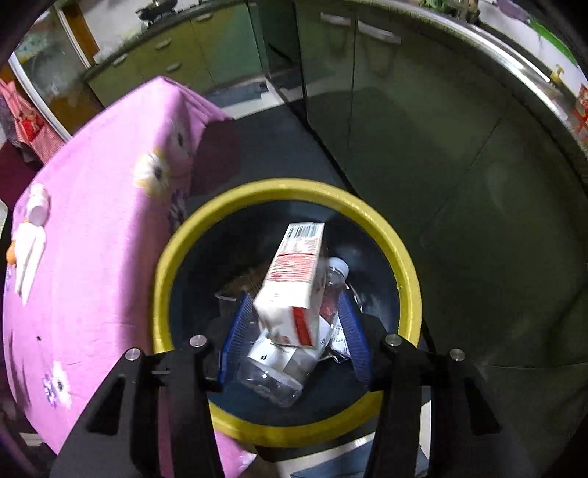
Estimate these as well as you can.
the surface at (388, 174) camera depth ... 57.8 cm
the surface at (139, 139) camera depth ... 20.5 cm
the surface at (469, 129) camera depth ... 24.4 cm
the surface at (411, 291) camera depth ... 15.7 cm
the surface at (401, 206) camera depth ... 58.1 cm
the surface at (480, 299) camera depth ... 34.4 cm
